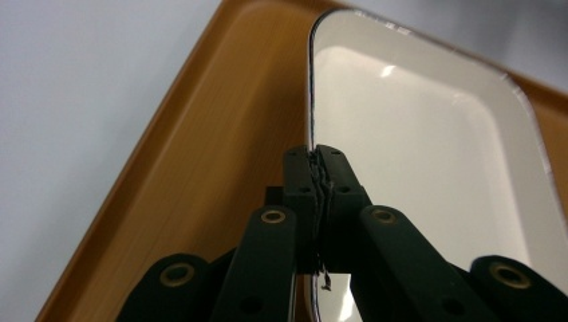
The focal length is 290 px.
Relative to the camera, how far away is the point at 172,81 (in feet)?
0.556

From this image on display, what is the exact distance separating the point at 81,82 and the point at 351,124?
15.6cm

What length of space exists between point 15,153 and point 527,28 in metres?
0.342

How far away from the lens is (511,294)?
5.2 cm

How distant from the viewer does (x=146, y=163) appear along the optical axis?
14.7 centimetres

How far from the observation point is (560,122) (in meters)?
0.192

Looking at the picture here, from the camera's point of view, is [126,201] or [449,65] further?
[449,65]

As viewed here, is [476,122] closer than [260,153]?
No

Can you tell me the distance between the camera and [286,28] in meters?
0.188

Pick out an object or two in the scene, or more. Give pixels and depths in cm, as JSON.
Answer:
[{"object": "plate", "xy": [429, 168], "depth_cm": 17.1}, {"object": "tray", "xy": [201, 175], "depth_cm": 15.2}]

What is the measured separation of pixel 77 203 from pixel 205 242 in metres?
0.067

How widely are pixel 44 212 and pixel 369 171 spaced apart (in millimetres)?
167

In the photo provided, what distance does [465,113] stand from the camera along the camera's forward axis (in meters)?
0.187

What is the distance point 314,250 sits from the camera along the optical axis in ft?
0.269

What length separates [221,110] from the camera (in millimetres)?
164

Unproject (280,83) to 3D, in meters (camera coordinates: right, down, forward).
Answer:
(-0.002, -0.047, 0.175)

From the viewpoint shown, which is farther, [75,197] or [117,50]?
[117,50]

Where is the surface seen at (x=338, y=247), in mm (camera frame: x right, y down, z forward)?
(15, 24, 81)
